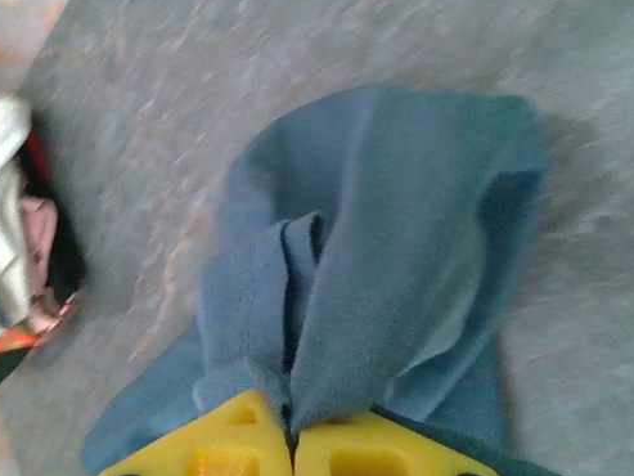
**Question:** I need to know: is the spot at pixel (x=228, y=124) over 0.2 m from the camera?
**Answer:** yes

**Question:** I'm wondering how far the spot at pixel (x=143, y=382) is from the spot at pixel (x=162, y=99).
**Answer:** 0.217 m

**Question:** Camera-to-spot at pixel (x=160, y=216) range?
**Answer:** 0.403 m

